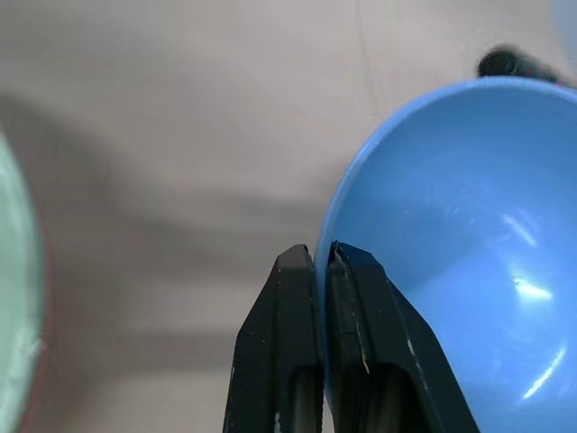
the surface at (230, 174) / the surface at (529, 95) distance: 12 centimeters.
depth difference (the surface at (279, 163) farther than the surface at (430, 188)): 7 centimeters.
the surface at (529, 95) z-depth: 10 centimeters.
